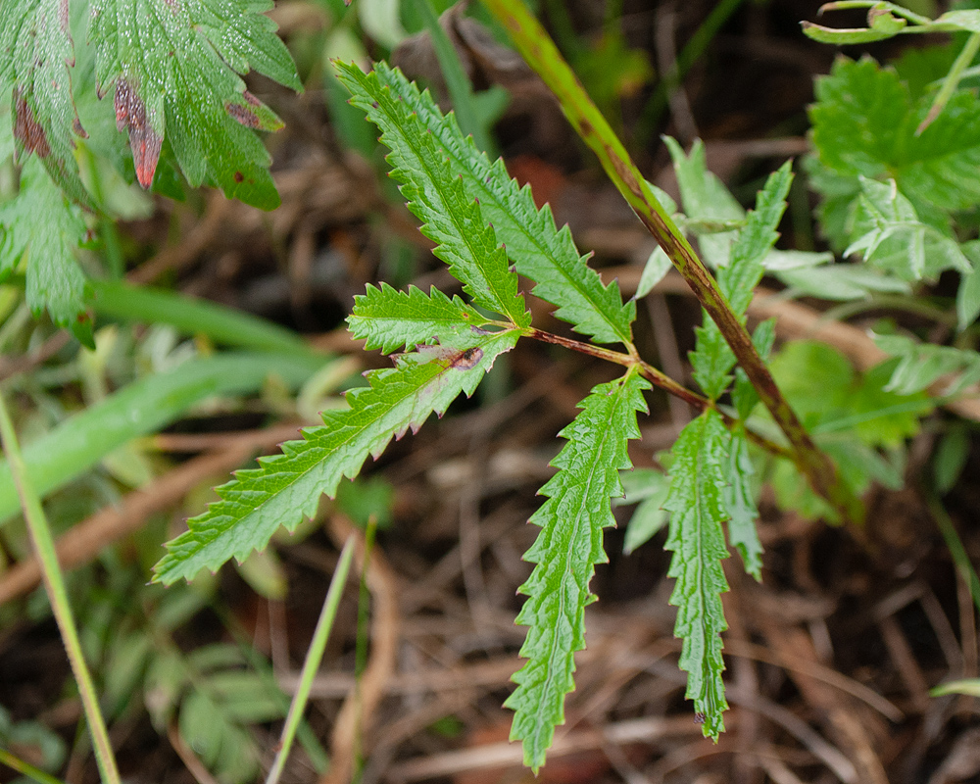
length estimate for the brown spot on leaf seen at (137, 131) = 0.6 inches
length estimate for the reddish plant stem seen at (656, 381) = 1.7 inches
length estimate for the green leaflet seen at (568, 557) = 2.0 inches
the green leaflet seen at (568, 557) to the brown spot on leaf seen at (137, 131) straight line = 3.4 inches
